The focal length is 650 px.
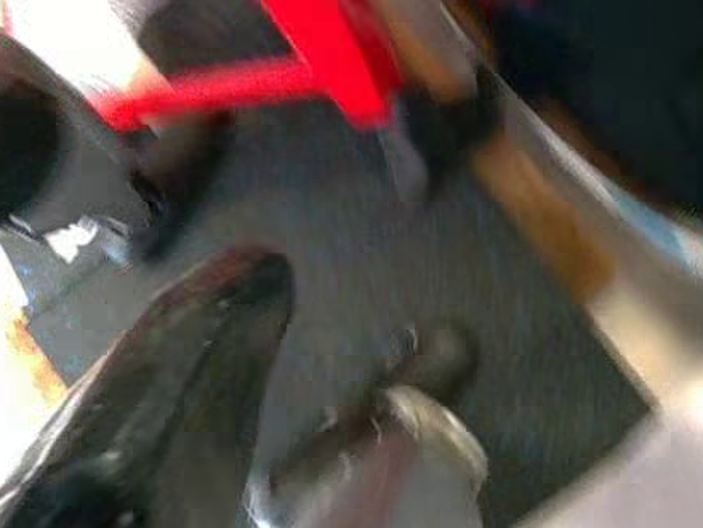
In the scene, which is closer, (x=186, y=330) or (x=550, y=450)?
(x=186, y=330)

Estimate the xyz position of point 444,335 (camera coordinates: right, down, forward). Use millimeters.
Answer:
(93, 70, 642)

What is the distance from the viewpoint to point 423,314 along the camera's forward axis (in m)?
0.647

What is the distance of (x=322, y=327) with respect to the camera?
2.191ft

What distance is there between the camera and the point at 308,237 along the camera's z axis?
26.76 inches

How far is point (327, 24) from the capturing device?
1.667 ft

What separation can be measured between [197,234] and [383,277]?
20.8 cm

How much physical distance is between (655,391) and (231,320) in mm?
599

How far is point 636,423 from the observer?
58.8cm

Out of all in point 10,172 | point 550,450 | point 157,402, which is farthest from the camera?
point 550,450

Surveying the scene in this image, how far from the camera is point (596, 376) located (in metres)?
0.612

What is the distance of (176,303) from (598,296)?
1.966ft

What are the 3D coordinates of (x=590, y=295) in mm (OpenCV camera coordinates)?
(232, 30, 618)

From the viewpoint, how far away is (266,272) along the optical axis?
89mm

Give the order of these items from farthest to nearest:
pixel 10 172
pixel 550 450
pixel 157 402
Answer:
pixel 550 450 → pixel 10 172 → pixel 157 402

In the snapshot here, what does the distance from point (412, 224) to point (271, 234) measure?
15.1 cm

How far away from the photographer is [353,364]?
658mm

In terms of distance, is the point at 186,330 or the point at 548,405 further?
the point at 548,405

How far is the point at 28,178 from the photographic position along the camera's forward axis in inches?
14.93

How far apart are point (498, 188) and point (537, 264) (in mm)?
85

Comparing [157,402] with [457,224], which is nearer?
[157,402]

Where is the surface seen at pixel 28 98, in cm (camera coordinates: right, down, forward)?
(-18.2, -9.4, 36.8)

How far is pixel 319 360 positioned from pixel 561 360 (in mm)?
239
